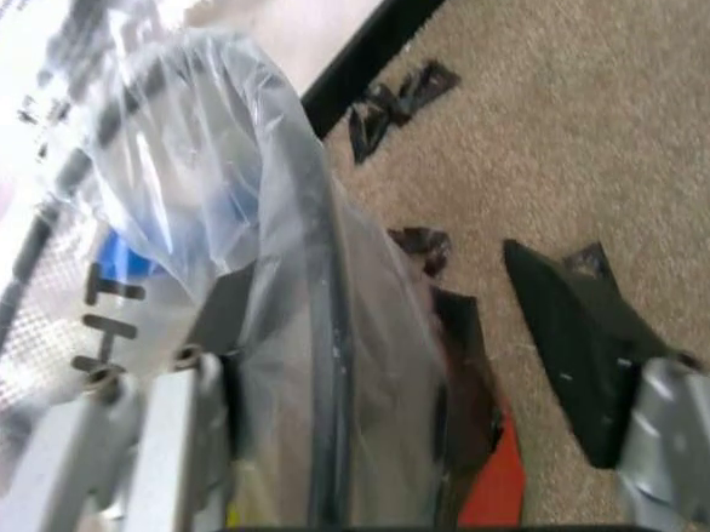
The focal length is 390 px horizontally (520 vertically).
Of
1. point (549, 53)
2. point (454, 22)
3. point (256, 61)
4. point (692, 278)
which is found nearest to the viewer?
point (256, 61)

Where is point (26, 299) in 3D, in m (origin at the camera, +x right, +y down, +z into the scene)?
(-0.173, 0.013, 0.205)

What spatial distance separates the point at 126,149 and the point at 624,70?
0.356 metres

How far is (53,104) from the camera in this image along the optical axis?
0.294 m

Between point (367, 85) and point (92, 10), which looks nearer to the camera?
point (92, 10)

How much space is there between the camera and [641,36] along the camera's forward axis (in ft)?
1.015

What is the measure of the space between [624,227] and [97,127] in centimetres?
33.9

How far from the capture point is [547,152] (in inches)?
13.11

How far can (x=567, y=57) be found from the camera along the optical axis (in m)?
0.339

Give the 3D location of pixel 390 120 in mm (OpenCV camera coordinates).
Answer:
(39, -119, 429)

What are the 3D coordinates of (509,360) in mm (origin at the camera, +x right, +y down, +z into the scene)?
(124, 57, 314)

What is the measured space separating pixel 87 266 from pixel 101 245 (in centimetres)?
1.2

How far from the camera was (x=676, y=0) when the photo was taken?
30.0cm

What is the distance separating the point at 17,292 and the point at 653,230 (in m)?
0.400

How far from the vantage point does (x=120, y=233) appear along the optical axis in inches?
7.80

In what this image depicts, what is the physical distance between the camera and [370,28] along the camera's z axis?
41.2cm

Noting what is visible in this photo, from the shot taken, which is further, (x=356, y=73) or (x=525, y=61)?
(x=356, y=73)

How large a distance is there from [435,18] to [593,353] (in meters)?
0.391

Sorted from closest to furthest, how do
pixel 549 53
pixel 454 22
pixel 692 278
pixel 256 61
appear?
pixel 256 61 → pixel 692 278 → pixel 549 53 → pixel 454 22

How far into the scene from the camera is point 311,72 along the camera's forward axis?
0.424m

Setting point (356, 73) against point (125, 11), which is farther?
point (356, 73)

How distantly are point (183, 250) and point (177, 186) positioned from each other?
25 mm

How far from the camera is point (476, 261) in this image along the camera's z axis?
0.347 metres
